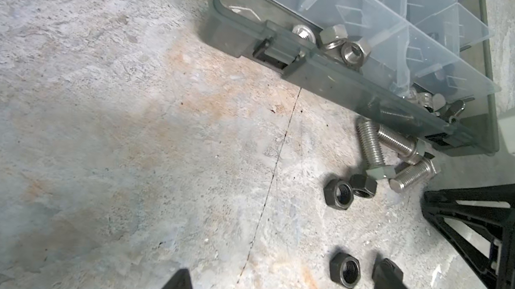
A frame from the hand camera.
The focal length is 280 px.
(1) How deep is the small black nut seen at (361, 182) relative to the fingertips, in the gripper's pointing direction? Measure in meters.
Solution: Approximately 0.118 meters.
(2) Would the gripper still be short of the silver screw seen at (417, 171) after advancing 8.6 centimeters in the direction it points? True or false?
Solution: true
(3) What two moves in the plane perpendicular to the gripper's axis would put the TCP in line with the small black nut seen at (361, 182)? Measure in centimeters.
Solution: Move the gripper 6.5 centimeters to the right and 5.8 centimeters down.
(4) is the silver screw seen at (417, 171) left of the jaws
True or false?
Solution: false
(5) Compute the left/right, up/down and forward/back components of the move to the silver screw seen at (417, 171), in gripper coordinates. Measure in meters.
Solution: The fingertips will meet the silver screw seen at (417, 171) after a gripper-frame move of 0.127 meters to the right, 0.073 meters down and 0.151 meters forward.
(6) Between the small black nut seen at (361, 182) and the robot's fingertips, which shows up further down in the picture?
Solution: In the picture, the robot's fingertips appear further down.
